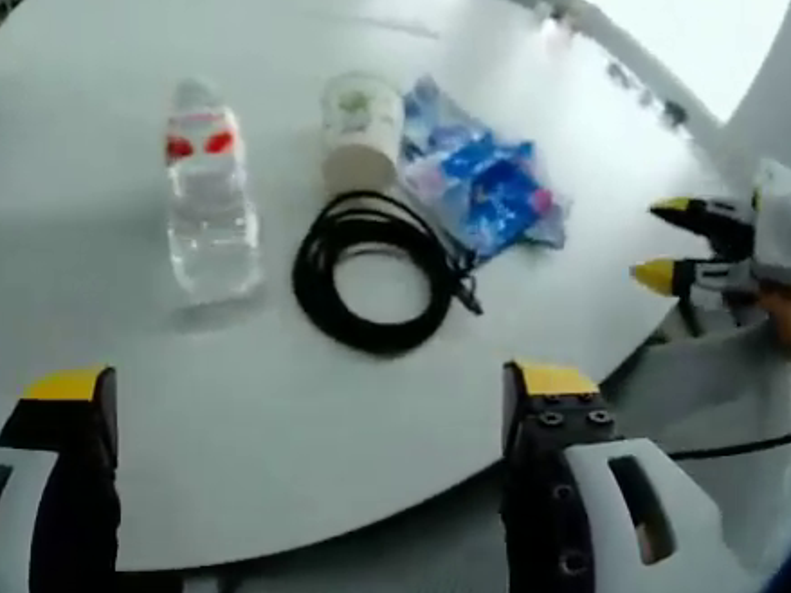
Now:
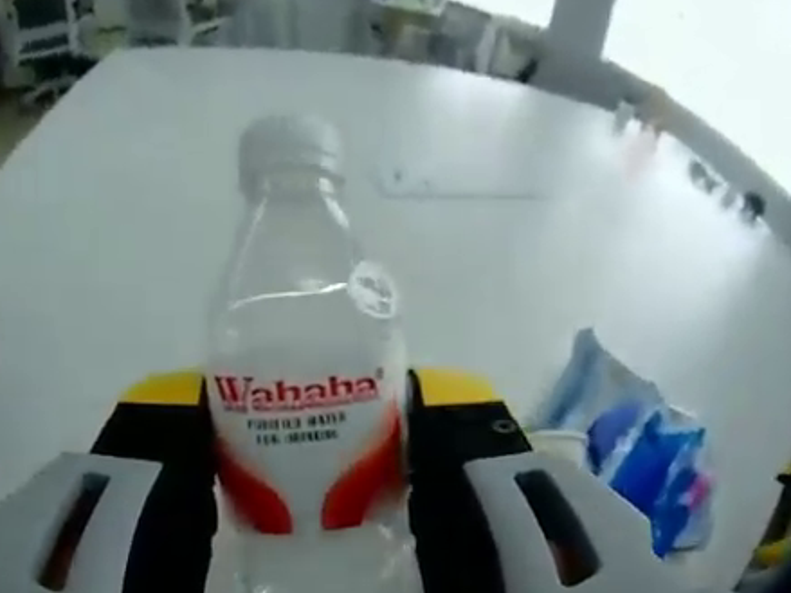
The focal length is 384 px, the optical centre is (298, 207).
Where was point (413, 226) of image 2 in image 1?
[311, 31]
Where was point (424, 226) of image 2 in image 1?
[319, 32]
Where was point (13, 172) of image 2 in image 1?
[20, 19]
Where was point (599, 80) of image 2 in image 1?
out of view
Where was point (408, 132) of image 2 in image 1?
out of view
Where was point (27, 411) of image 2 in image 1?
[53, 114]
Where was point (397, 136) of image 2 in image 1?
out of view
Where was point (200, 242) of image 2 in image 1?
[166, 34]
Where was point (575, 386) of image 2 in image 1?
[418, 106]
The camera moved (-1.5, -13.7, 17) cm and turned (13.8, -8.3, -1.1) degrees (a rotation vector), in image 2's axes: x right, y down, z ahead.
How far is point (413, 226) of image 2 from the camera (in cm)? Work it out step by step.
Match in image 1: (311, 31)
Lens distortion: too large to triangulate
Depth by eye ≈ 35.8 cm
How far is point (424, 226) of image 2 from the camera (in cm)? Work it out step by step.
Match in image 1: (319, 32)
Lens distortion: too large to triangulate
Depth by eye ≈ 36.0 cm
